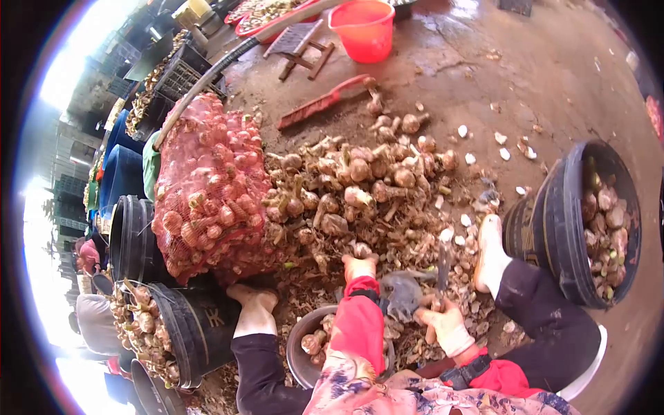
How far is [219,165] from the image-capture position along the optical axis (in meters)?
0.515

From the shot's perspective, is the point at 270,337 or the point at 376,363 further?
the point at 270,337

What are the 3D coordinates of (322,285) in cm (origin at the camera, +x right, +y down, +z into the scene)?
(-9.6, 23.7, 67.5)

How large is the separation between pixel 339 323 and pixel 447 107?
31.67 inches

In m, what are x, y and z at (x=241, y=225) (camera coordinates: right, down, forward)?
(-0.300, 0.033, 0.529)

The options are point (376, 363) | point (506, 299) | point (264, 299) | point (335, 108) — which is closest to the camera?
point (376, 363)

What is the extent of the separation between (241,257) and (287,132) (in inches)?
21.24

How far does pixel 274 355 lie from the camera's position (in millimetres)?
482

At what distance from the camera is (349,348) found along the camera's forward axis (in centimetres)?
32.7

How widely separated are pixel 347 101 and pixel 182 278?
35.42 inches

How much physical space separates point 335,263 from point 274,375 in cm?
39.8

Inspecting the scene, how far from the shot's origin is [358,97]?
78.2cm

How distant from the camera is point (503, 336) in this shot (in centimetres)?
50.4

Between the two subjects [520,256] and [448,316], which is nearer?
[448,316]

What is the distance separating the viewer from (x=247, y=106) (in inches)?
38.83

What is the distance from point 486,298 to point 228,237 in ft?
2.623

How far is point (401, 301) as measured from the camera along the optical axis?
21.91 inches

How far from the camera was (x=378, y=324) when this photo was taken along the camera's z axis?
14.72 inches

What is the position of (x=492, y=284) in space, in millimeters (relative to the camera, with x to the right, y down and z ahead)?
(370, 187, 451)

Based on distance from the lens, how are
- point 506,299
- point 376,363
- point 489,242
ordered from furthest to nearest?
point 489,242 → point 506,299 → point 376,363

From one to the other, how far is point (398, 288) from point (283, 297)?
1.365ft

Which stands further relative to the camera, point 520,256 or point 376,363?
point 520,256

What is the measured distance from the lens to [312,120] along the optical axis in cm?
81.0
